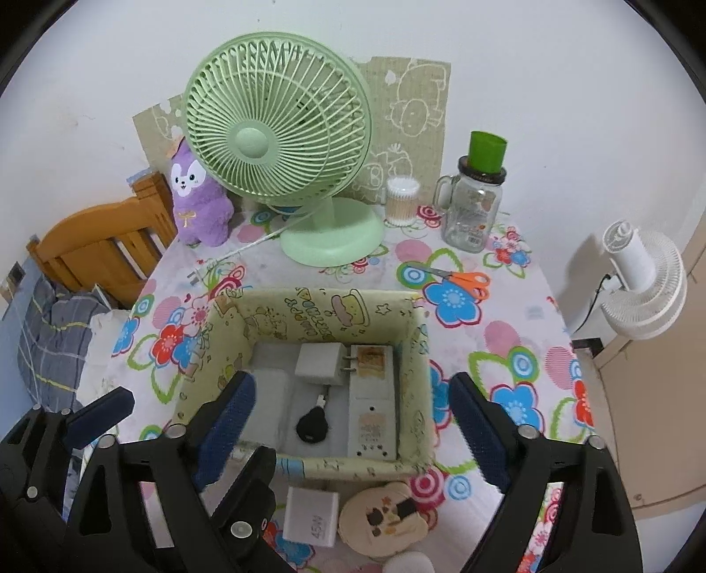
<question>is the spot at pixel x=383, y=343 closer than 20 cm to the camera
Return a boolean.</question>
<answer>False</answer>
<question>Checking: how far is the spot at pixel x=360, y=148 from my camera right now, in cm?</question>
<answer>23.7 cm.</answer>
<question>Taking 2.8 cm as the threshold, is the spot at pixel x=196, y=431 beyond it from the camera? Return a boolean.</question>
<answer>True</answer>
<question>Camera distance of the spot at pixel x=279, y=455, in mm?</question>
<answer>160 mm.</answer>
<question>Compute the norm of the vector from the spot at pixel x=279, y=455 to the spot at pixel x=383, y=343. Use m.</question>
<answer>0.165 m.</answer>
